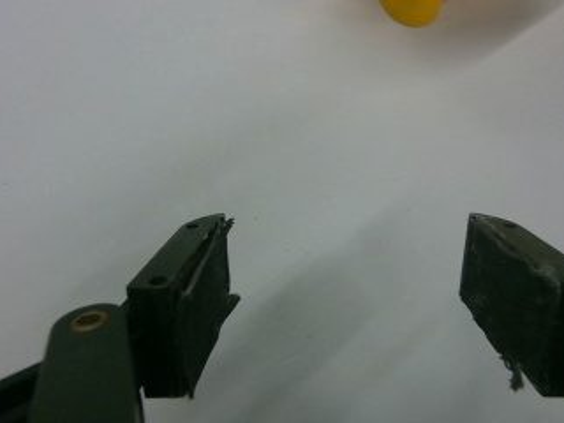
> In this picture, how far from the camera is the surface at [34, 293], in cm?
14 cm.
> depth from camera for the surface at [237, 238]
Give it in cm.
15 cm.
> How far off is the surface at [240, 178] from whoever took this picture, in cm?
16 cm.
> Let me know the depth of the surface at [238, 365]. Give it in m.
0.13 m.
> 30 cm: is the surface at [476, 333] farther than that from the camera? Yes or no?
No.
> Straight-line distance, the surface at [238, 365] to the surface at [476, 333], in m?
0.08 m.
